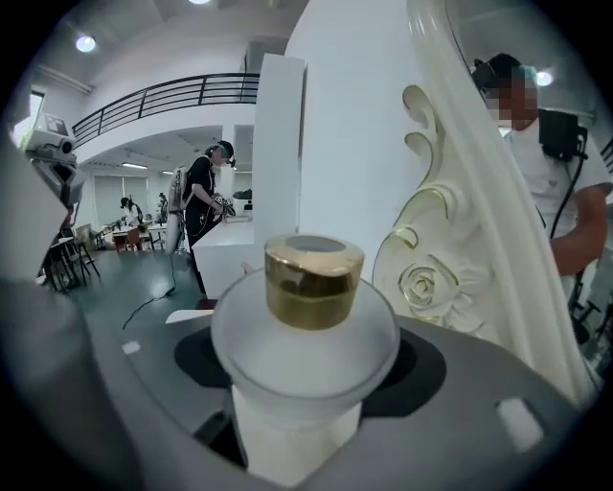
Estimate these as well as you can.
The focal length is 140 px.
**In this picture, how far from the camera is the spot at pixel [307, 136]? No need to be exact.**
61 centimeters.

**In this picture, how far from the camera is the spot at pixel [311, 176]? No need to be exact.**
60 centimeters.

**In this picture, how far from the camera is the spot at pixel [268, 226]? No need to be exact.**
80 centimeters.

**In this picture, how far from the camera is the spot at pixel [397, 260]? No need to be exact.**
16 centimeters.

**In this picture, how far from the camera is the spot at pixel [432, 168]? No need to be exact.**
11 centimeters.

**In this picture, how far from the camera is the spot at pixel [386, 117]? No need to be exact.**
19 centimeters.

